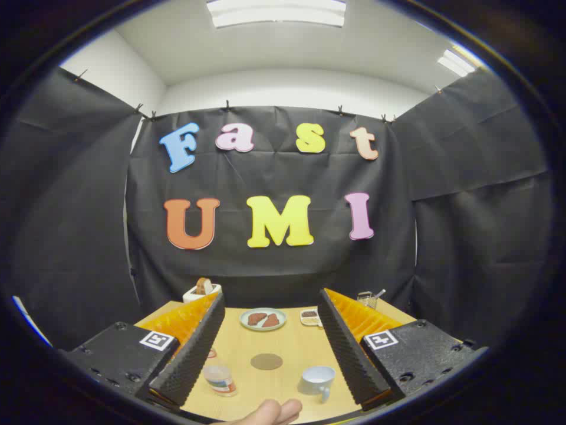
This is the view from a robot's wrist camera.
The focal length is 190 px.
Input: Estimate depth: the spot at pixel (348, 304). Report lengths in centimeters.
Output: About 11.8 centimeters
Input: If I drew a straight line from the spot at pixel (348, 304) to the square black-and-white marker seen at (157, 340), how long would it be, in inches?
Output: About 4.9 inches
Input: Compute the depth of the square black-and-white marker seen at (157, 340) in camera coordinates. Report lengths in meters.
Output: About 0.055 meters
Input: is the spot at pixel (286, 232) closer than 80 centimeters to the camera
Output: No
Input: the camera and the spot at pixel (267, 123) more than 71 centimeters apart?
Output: Yes
